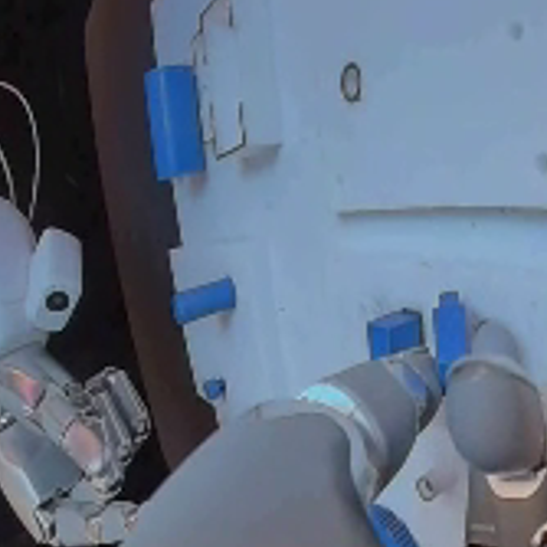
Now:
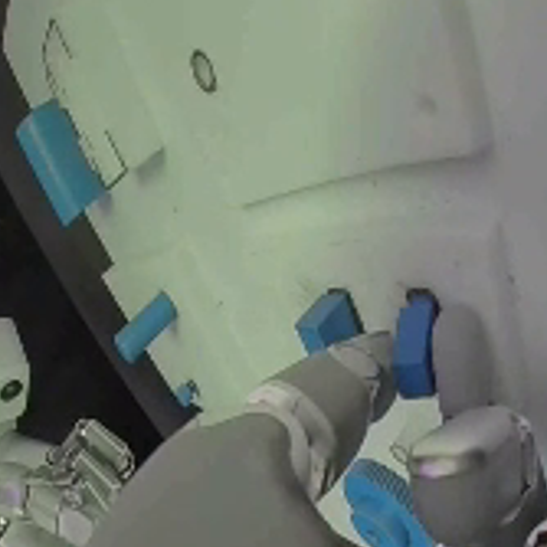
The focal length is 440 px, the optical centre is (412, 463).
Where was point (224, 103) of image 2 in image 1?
[359, 116]
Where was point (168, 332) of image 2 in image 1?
[219, 318]
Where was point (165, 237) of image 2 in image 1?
[248, 229]
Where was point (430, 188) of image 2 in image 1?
[522, 238]
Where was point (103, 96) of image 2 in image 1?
[246, 71]
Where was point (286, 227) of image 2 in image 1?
[377, 245]
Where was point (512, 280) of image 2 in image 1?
out of view
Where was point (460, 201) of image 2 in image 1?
[545, 255]
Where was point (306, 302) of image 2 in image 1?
[375, 315]
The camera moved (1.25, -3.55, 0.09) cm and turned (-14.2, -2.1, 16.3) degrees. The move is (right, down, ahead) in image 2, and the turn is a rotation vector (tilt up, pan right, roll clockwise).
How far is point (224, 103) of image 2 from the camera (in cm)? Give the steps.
In image 1: (359, 116)
Lens distortion: too large to triangulate
Depth ≈ 11.7 cm
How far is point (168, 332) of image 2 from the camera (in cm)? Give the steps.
In image 1: (219, 318)
Lens distortion: too large to triangulate
Depth ≈ 26.4 cm
